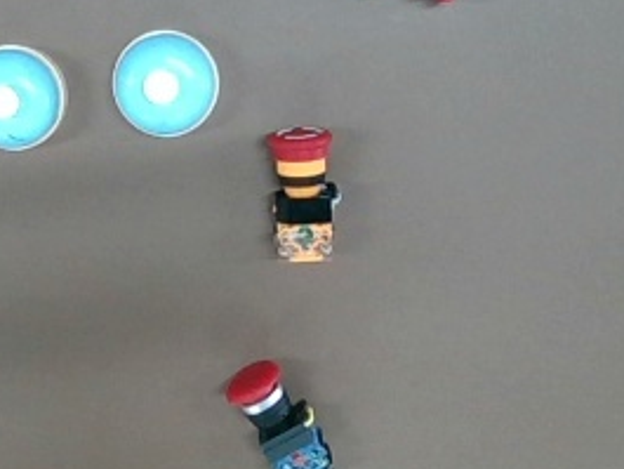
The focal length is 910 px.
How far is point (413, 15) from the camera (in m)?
0.538
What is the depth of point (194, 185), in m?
0.569
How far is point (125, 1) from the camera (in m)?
0.550
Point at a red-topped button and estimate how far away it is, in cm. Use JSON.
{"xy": [253, 387], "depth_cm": 56.1}
